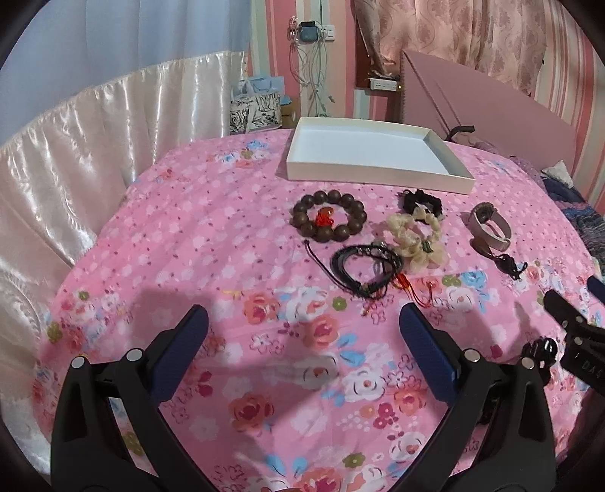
Input: How far does the black scrunchie at [421, 200] lie from the point of view of this shot? I need it in cm. Roughly is fine. Number only.
Output: 31
Input: the depth at the white tray at [379, 179]? I need it in cm. Roughly is fine. Number only.
Output: 34
Input: In three-dimensional space, how far apart are the surface at [276, 439] and the black scrunchie at [421, 200]? I need it in cm. Roughly is fine. Number only.
Output: 34
Input: Please report the distance between the lens and the surface at [276, 439]. I need it in cm. Roughly is fine. Number only.
Output: 13
Input: Work out how far the surface at [176, 86] is from the camera's viewpoint. I need it in cm. Roughly is fine. Number only.
Output: 44
Input: Is the camera more than 40 cm away from the surface at [203, 281]? Reply YES or NO.
Output: NO
Input: depth from camera for the pink floral bedspread at [211, 234]
I need it in cm. Roughly is fine. Number only.
Output: 28
